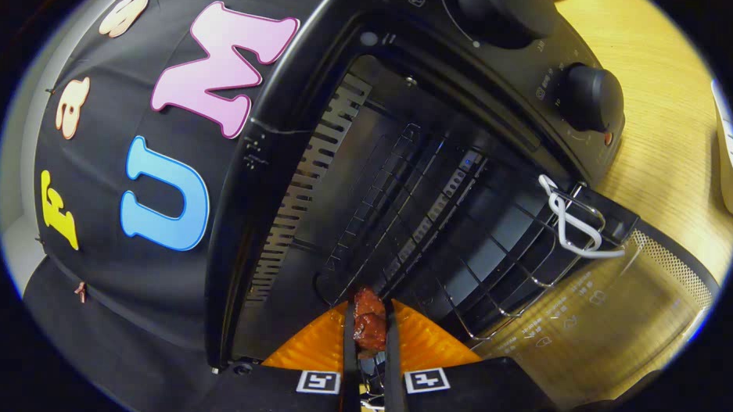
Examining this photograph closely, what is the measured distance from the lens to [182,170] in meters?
0.54

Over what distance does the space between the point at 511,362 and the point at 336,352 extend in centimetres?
6.7

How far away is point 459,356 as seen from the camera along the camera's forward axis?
0.264 feet

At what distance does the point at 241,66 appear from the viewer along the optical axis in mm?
468

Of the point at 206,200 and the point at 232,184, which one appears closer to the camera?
the point at 232,184

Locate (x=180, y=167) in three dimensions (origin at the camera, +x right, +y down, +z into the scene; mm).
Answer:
(-488, -112, 537)

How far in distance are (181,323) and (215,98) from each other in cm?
88.3

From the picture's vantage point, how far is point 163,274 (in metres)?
0.61

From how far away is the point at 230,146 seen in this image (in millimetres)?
549

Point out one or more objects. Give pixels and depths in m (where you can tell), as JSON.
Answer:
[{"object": "wire rack", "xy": [438, 221]}, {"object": "wooden table", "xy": [649, 88]}, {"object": "white wire clip", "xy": [575, 221]}, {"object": "black toaster oven", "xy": [297, 104], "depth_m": 0.064}]

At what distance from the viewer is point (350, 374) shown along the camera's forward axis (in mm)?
73

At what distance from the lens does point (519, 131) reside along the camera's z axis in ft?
0.29

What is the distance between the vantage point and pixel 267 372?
0.06 metres

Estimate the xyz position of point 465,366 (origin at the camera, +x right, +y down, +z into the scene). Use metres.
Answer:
(0.034, 0.063, 0.066)

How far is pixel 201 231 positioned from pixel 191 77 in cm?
48.0

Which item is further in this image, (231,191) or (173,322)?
(173,322)

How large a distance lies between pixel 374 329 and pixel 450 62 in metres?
0.13

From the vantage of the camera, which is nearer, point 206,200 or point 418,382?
point 418,382
